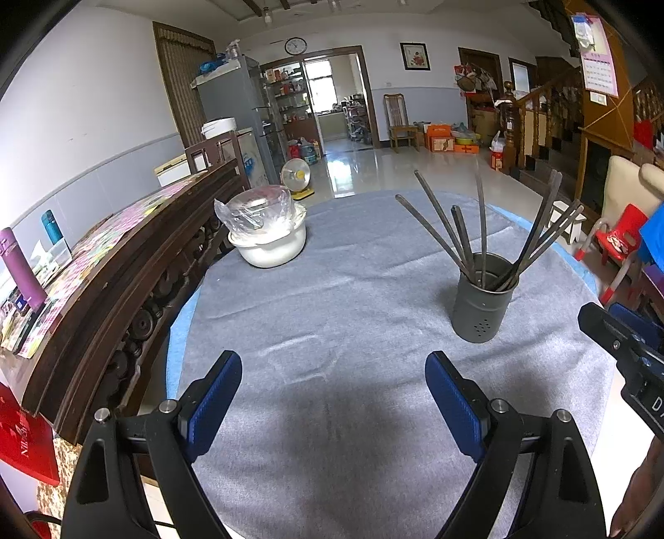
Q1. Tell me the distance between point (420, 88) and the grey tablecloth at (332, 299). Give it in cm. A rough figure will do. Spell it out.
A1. four hundred sixty-six centimetres

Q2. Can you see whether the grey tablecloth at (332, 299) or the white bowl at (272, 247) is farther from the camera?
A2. the white bowl

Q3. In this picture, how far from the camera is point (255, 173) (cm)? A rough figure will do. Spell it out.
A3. two hundred fifteen centimetres

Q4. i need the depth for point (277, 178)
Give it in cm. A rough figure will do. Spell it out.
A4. two hundred seventy-three centimetres

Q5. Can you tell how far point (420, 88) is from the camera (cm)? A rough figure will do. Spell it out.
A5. three hundred twenty-two centimetres

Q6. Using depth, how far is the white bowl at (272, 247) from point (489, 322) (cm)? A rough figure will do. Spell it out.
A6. forty-one centimetres

